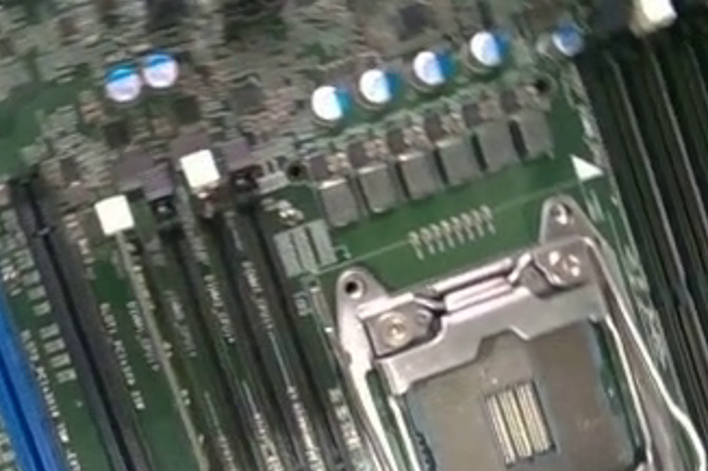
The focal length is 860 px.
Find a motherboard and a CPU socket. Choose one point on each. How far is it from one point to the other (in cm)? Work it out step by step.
Motherboard: pixel (352, 218), depth: about 21.1 cm
CPU socket: pixel (526, 424), depth: about 22.0 cm
Gap across the image: about 7.0 cm
Depth gap = 22.0 - 21.1 = 0.9 cm
Total distance = sqrt(gap across the image^2 + depth gap^2) = sqrt(7.0^2 + 0.9^2) = 7.1 cm
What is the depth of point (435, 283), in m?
0.217
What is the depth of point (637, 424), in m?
0.222
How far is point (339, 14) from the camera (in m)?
0.215
